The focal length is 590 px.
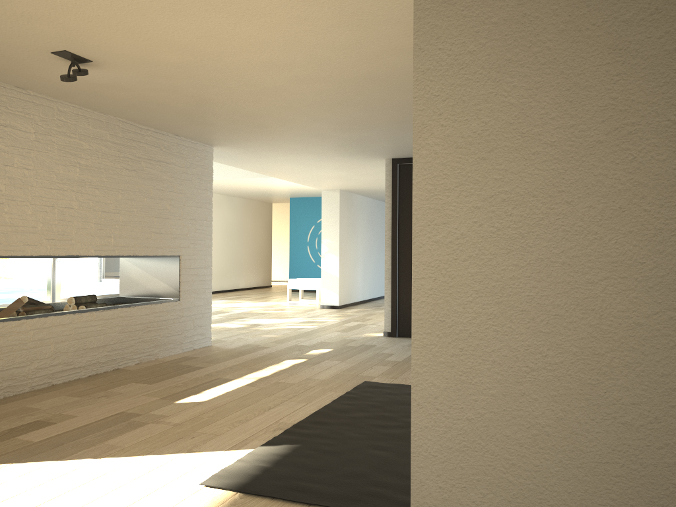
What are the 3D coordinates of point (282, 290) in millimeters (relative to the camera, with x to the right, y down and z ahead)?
(-1334, 1072, 13998)

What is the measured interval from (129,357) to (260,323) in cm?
293

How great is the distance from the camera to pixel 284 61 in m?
3.17

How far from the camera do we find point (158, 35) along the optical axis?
9.23ft

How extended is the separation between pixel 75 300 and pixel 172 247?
0.93 m

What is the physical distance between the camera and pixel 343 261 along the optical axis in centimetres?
972

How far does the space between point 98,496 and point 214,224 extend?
10.9 meters

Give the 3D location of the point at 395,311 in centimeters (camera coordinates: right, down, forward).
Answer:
(62, 72, 636)

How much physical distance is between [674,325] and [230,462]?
77.7 inches

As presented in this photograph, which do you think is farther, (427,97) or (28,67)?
(28,67)

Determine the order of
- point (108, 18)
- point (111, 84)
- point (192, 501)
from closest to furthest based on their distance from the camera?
point (192, 501) < point (108, 18) < point (111, 84)

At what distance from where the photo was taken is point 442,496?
1.29 meters

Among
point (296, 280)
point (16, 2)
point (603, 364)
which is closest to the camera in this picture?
point (603, 364)

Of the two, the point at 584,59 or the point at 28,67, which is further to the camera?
the point at 28,67

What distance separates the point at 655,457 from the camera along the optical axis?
3.73ft

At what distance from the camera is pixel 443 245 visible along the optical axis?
4.25 feet

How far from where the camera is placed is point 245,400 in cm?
362

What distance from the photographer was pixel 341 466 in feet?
8.13

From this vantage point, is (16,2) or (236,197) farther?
(236,197)

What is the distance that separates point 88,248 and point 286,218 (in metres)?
13.8

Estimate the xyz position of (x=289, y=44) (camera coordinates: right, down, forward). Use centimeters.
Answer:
(-24, -100, 292)

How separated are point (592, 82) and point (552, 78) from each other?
8 cm

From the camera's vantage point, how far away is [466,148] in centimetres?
128
